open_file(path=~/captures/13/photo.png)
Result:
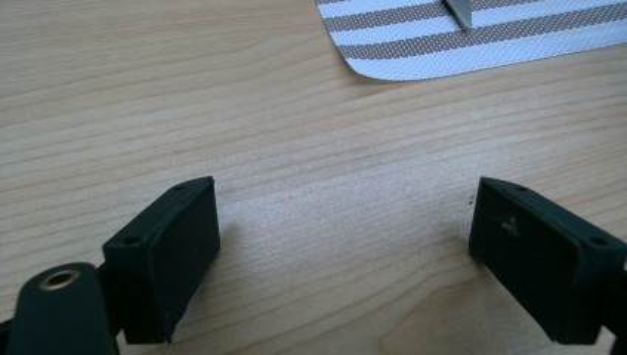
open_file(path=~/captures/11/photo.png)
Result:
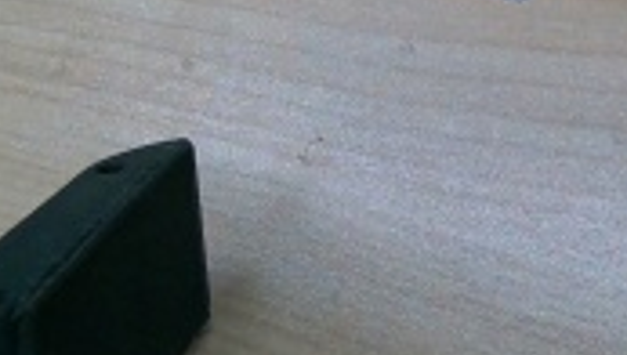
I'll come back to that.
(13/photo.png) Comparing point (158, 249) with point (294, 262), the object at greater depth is point (294, 262).
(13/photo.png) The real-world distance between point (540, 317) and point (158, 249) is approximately 0.08 m.
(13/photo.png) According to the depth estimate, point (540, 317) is 0.07 m from the camera.
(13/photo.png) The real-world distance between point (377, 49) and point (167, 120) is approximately 0.09 m.
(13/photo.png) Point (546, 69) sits 0.14 m from the camera.
